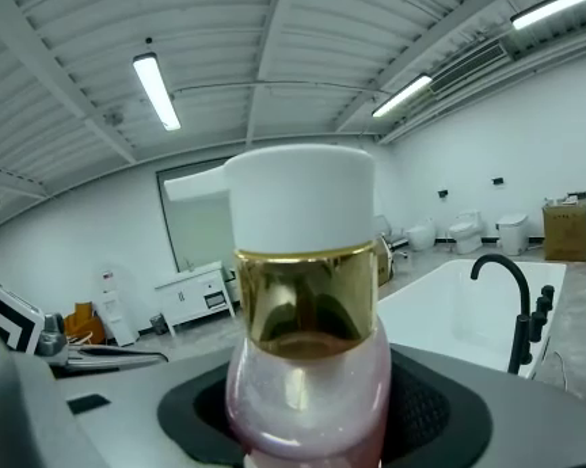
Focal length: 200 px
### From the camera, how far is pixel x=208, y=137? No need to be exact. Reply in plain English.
Somewhere near 11 feet.

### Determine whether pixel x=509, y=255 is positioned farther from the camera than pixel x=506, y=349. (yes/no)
Yes.

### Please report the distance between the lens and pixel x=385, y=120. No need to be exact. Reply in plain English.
13 feet or so.

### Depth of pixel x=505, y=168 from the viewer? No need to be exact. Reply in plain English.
The camera is 7 feet from pixel x=505, y=168.

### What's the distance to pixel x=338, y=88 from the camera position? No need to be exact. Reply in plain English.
9 feet.

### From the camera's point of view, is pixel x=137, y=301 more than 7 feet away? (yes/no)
Yes.

